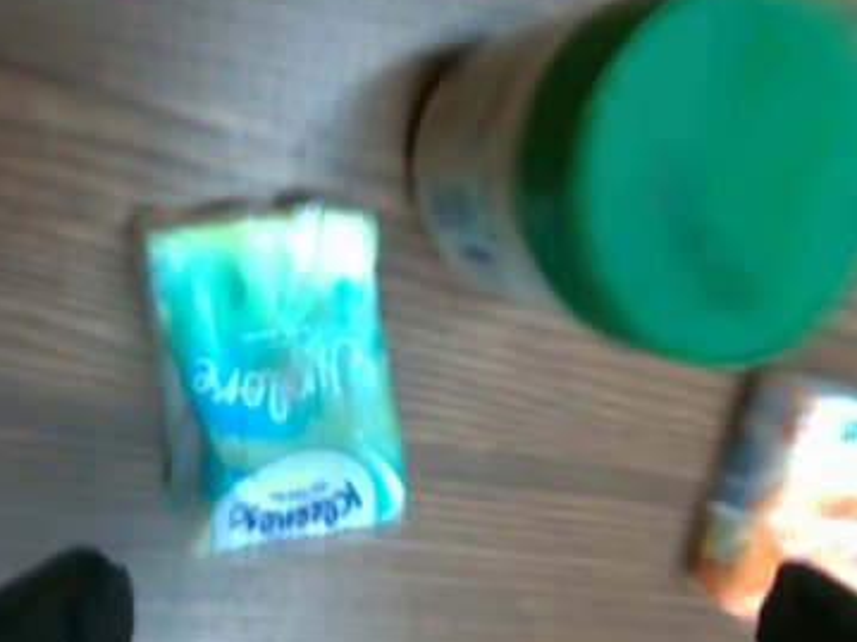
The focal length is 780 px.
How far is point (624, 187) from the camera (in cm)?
12.0
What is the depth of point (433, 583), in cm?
22.0
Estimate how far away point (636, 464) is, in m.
0.236
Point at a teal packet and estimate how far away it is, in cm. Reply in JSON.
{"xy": [287, 471], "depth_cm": 16.5}
